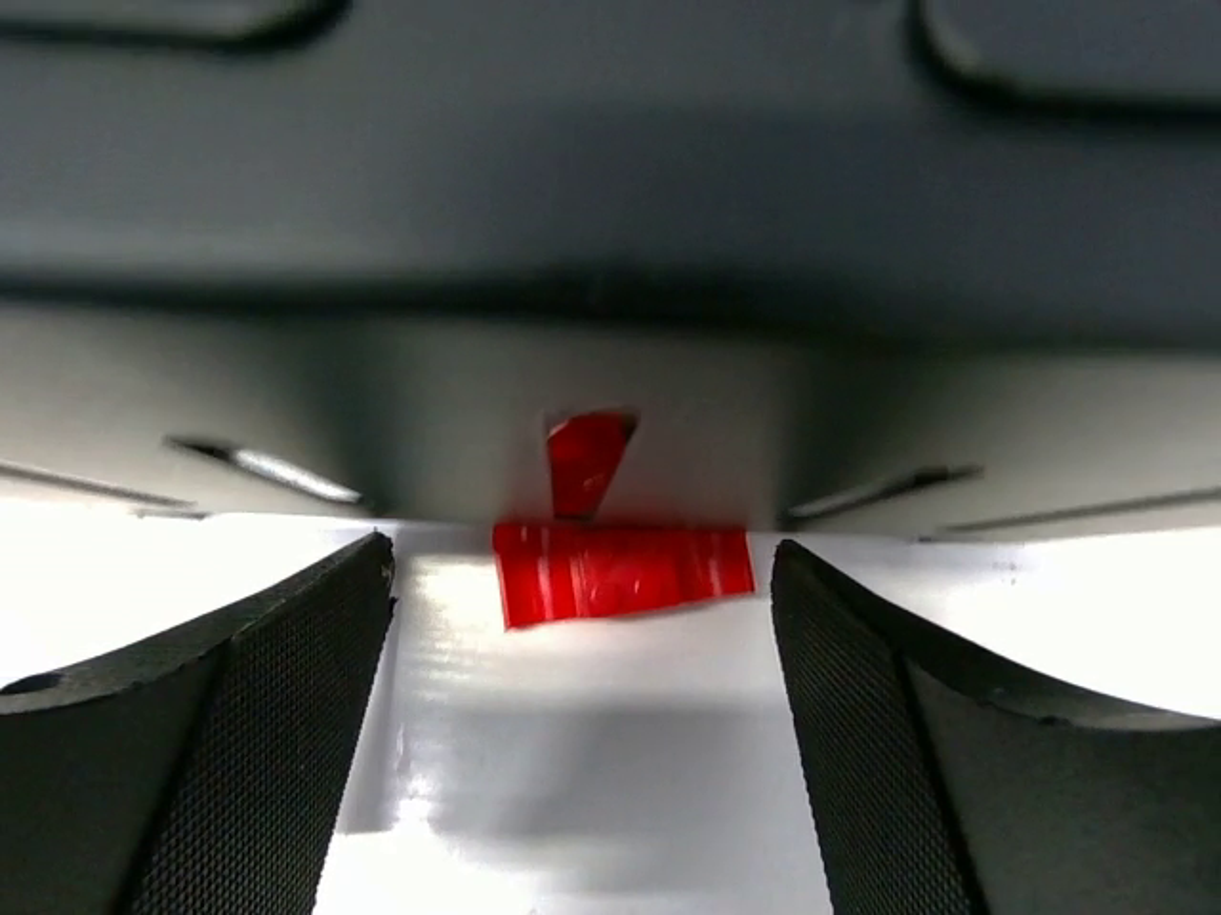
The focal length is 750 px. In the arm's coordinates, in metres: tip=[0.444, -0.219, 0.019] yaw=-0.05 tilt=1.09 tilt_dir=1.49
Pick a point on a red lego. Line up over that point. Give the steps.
Red lego: pixel (620, 569)
Where the gripper would land: (578, 550)
Error right in the picture ≈ 0.008 m
Error up in the picture ≈ -0.004 m
Picture right, in the arm's axes = (cos(yaw), sin(yaw)) = (cos(-0.05), sin(-0.05)) = (0.999, -0.050)
Picture up, in the arm's axes = (-sin(yaw), cos(yaw)) = (0.050, 0.999)
Move = error right × picture right + error up × picture up = 0.008 × (0.999, -0.050) + (-0.004) × (0.050, 0.999) = (0.008, -0.004) m
Goal = tip + move = (0.444, -0.219) + (0.008, -0.004) = (0.452, -0.223) m
Length of the move = √(0.008² + (-0.004)²) = 0.009 m
Lined up before the move (within 0.02 m)? 0.009 < 0.02, so yes
